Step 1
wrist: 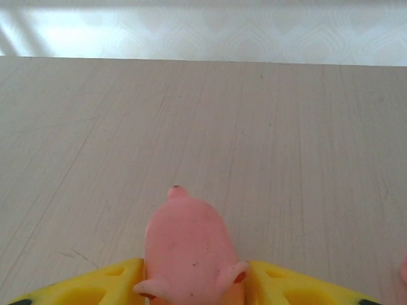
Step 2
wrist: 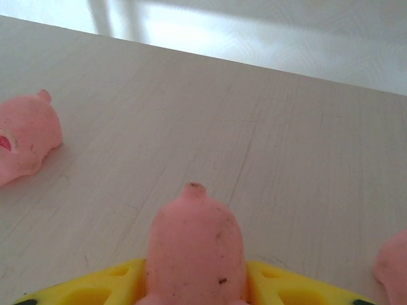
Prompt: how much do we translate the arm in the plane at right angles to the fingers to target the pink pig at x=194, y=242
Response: The in-plane displacement between the gripper axis and the pink pig at x=194, y=242 amounts to 0 mm left and 24 mm up.

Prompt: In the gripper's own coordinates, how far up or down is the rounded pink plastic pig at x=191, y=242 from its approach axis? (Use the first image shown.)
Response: On the wrist cam picture, the rounded pink plastic pig at x=191, y=242 is away from where the fingers aim, vertically, by 19 mm up.

